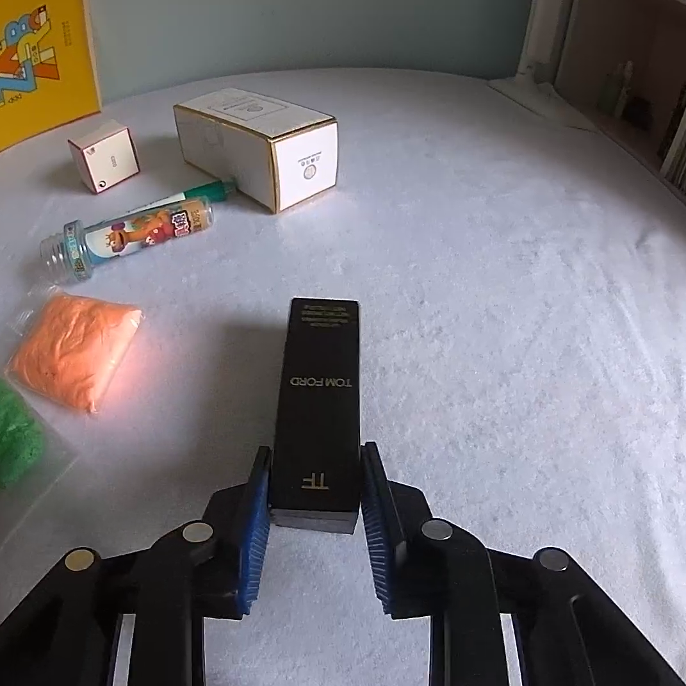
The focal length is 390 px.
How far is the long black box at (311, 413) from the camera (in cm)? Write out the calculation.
Real span ≈ 2.5 cm
Edges: (277, 411), (360, 418)
Span in pixels = sqrt((360 - 277)^2 + (418 - 411)^2) = 83 px
Distance = focal length * real span / span in pixels = 390 * 2.5 / 83 = 11.7 cm
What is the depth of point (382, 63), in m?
0.42
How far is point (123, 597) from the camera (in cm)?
6.2
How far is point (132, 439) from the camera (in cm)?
13.5
